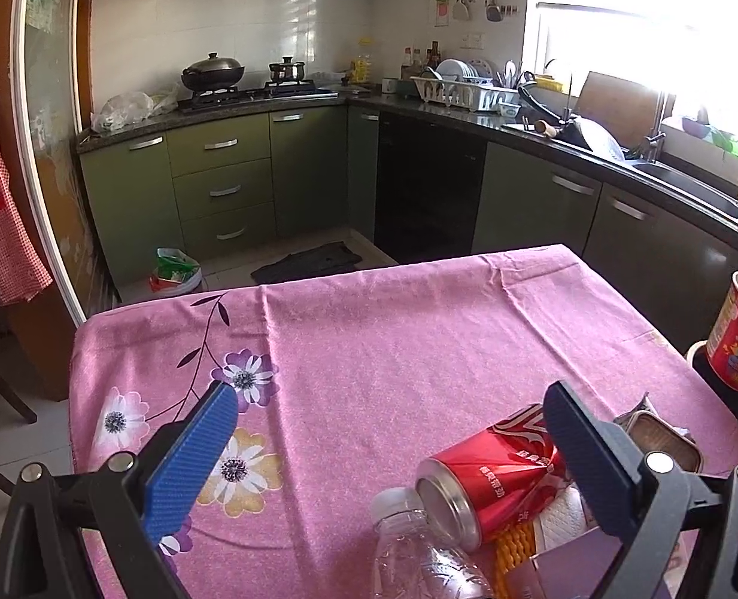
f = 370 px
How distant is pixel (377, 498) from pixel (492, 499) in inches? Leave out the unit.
2.7
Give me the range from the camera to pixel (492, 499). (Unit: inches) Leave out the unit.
6.5
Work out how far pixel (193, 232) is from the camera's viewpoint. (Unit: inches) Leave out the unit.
61.2
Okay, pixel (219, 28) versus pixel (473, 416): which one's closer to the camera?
pixel (473, 416)
